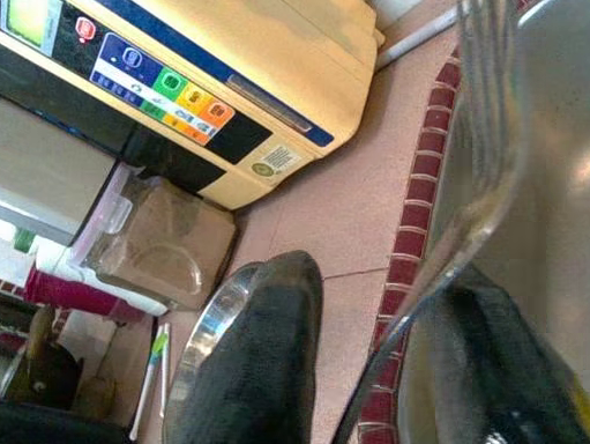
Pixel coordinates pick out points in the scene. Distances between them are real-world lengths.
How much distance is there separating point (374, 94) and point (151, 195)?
0.239m

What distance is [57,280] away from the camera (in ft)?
2.246

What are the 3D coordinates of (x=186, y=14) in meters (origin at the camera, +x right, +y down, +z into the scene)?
(-0.067, -0.130, 0.296)

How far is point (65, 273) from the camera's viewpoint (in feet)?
1.882

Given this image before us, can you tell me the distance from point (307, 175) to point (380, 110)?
0.315 feet

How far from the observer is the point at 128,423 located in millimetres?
531

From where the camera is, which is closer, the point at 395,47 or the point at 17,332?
the point at 395,47

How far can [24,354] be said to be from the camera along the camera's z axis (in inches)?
23.01

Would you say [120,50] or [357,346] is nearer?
[357,346]

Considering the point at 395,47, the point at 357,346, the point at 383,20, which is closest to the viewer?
the point at 357,346

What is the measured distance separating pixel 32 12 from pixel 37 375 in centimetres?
43.7

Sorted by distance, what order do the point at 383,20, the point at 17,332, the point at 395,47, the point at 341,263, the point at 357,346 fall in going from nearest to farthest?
the point at 357,346 → the point at 341,263 → the point at 395,47 → the point at 383,20 → the point at 17,332

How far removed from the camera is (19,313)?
2.452 ft

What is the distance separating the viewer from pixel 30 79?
1.310 feet

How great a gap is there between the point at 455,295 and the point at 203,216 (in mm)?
435

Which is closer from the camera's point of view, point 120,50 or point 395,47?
point 120,50

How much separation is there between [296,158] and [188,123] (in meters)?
0.091

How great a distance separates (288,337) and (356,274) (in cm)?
24.1

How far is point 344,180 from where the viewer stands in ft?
1.228

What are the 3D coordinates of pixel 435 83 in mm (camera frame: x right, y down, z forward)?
(101, -99, 327)

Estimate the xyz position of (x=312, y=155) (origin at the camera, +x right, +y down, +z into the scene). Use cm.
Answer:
(1.5, -5.4, 37.6)

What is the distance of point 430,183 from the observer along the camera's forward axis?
294 millimetres

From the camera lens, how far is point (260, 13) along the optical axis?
0.324 meters
